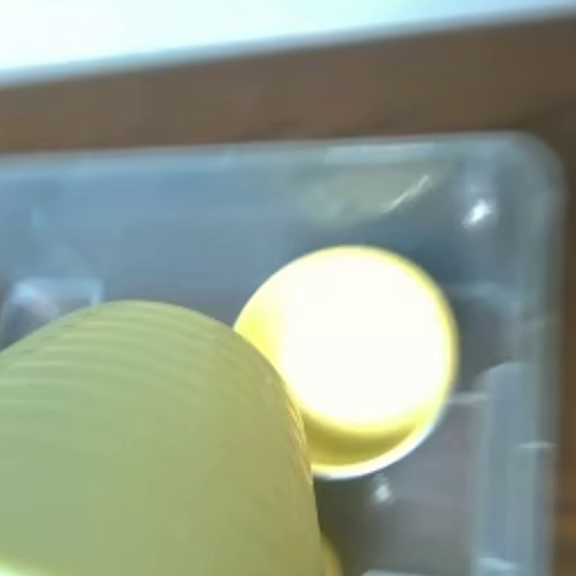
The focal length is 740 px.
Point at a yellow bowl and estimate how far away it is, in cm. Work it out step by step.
Pixel: (348, 318)
Edges: (309, 255), (412, 446)
Apparent size = sqrt((412 - 309)**2 + (446 - 255)**2) = 217 px
Actual size ~ 11.3 cm
Depth = focal length * actual size / apparent size = 740 * 11.3 / 217 = 38.5 cm
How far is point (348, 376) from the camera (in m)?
0.389
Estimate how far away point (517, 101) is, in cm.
47.6
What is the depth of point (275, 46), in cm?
53.9
